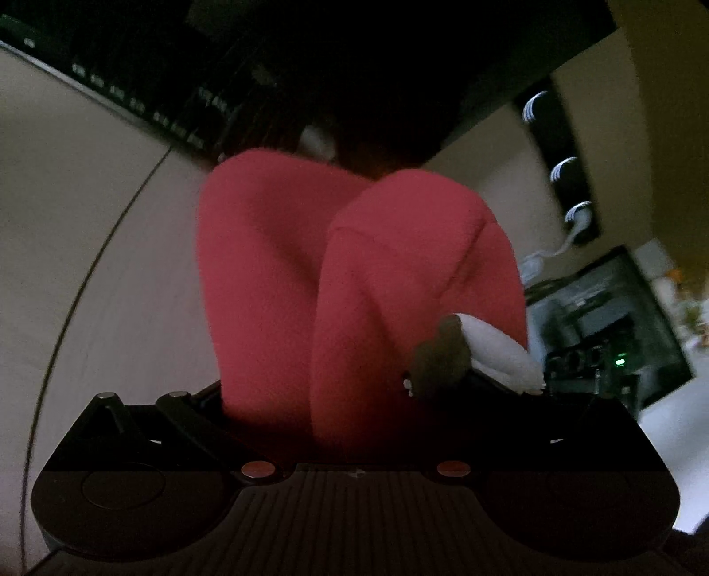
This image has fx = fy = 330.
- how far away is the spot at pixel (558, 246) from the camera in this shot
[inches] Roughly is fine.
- It's about 27 in away.
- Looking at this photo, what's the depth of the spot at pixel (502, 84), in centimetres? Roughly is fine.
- The camera is 30 cm from the spot at pixel (502, 84).
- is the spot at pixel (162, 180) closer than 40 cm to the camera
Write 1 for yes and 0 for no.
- 1
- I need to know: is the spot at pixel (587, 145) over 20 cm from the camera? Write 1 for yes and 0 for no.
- 1
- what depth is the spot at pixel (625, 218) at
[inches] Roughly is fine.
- 24 in from the camera.
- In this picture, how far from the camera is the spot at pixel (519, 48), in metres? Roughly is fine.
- 0.26 m.
